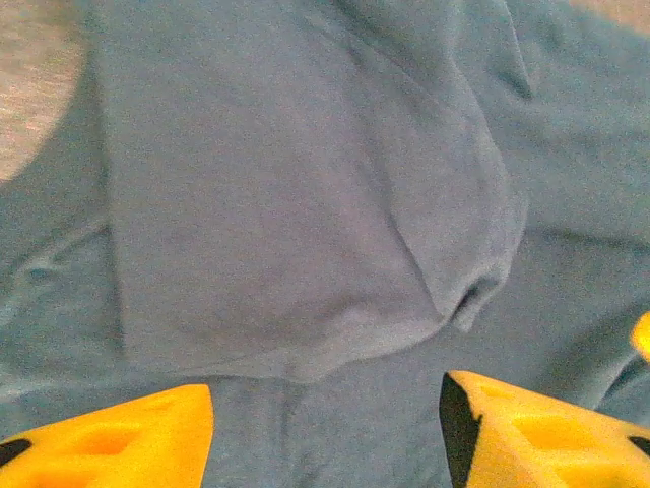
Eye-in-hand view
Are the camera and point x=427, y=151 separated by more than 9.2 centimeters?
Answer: Yes
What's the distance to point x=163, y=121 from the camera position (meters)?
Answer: 0.161 meters
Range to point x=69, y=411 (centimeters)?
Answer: 16.1 centimeters
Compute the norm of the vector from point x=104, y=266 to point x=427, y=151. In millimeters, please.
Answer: 158 millimeters
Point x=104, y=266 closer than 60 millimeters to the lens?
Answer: No
